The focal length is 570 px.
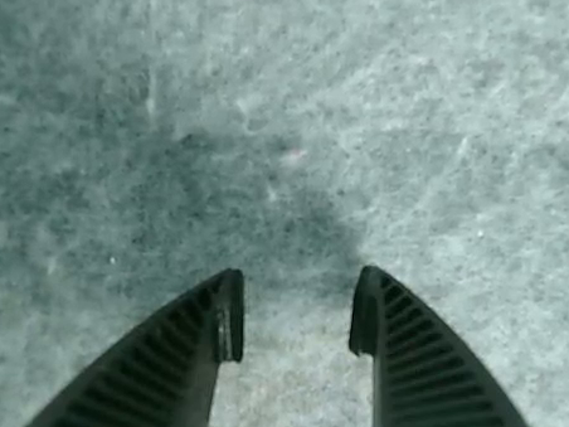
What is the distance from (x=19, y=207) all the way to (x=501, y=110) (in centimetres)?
11.4

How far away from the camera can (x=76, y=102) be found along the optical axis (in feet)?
0.427

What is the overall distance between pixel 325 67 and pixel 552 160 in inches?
2.20

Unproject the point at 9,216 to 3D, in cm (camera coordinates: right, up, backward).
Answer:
(-6.4, -0.1, -13.4)

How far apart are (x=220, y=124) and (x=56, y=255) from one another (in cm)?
5.0

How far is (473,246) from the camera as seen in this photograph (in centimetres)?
13.2

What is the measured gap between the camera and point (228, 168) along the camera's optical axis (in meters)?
0.131

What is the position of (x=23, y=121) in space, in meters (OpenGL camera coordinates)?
(-0.061, 0.021, -0.131)

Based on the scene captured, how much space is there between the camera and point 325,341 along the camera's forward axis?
0.448 ft

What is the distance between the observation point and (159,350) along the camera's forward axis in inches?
3.92

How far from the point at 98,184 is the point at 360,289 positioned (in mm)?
65

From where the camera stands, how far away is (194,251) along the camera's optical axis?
0.438ft

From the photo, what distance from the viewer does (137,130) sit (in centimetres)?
13.0

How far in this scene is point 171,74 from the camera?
12.8 centimetres

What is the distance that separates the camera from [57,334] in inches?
5.39

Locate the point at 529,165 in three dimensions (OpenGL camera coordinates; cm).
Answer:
(5.6, 1.1, -12.9)

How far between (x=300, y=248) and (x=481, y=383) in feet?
0.178

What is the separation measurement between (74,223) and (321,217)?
0.190ft
